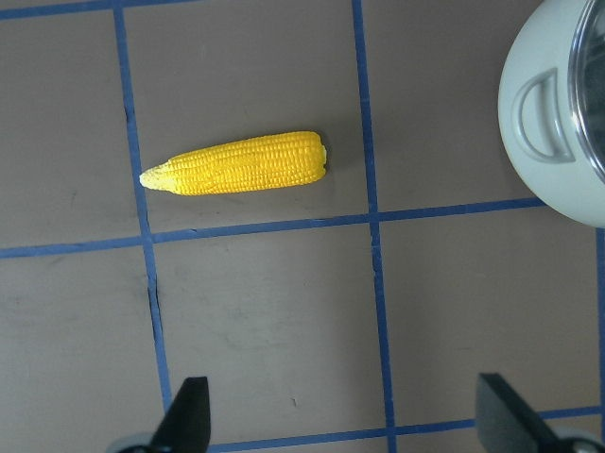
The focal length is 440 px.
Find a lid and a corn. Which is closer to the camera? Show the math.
Lid: pixel (589, 132), depth ≈ 32.2 cm
Corn: pixel (282, 159), depth ≈ 40.6 cm
Depths: 32.2 < 40.6
Closer to the camera: lid
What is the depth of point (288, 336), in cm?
46.6
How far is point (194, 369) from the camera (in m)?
0.468
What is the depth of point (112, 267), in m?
0.457
